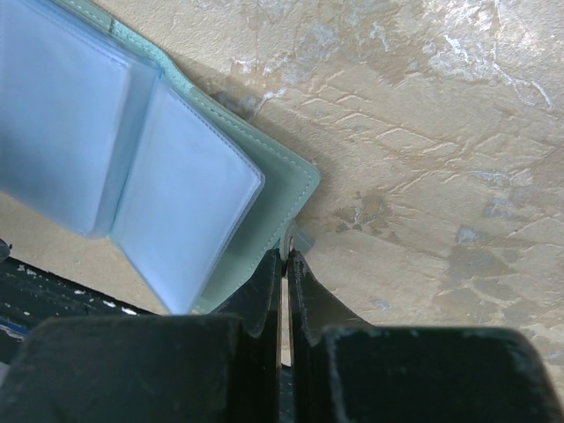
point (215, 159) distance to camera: 4.9 inches
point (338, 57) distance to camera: 4.8 inches
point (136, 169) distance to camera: 5.9 inches
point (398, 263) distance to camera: 6.3 inches
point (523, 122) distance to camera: 4.8 inches
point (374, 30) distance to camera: 4.6 inches
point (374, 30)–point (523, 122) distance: 2.4 inches
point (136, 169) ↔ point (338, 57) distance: 3.7 inches
